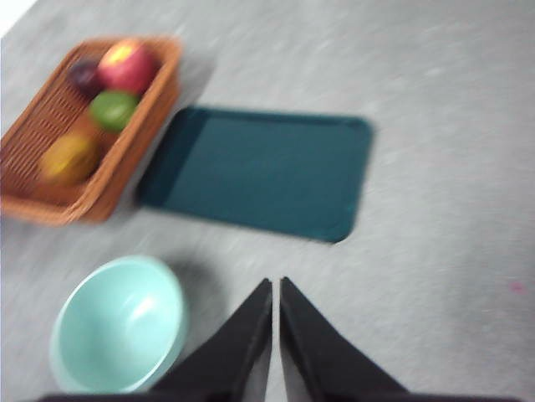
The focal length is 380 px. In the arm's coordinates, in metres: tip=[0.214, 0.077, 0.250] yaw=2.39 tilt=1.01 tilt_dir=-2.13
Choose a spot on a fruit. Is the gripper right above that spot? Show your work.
Fruit: at (112, 108)
Spot straight below the gripper: (354, 396)
Offset right in the picture ≈ -0.255 m
Offset up in the picture ≈ 0.319 m
Picture right, in the arm's axes = (cos(yaw), sin(yaw)) = (cos(2.39), sin(2.39)) = (-0.731, 0.683)
Picture up, in the arm's axes = (-sin(yaw), cos(yaw)) = (-0.683, -0.731)
Move = offset right · picture right + offset up · picture up = -0.255 · (-0.731, 0.683) + 0.319 · (-0.683, -0.731) = (-0.031, -0.407) m
Goal = tip + move = (0.214, 0.077) + (-0.031, -0.407) = (0.183, -0.330) m
Distance to move = √((-0.031)² + (-0.407)²) = 0.408 m
Lined up (within 0.02 m)? 0.408 ≥ 0.02, so no
